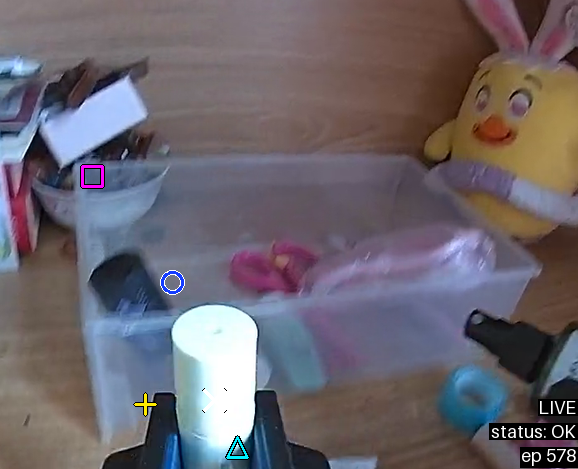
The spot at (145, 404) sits 0.227 meters from the camera.
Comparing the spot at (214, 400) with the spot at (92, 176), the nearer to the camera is the spot at (214, 400).
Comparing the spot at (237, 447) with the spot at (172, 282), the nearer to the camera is the spot at (237, 447).
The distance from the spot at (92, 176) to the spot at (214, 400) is 0.263 meters.
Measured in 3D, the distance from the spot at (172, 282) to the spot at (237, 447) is 0.252 meters.
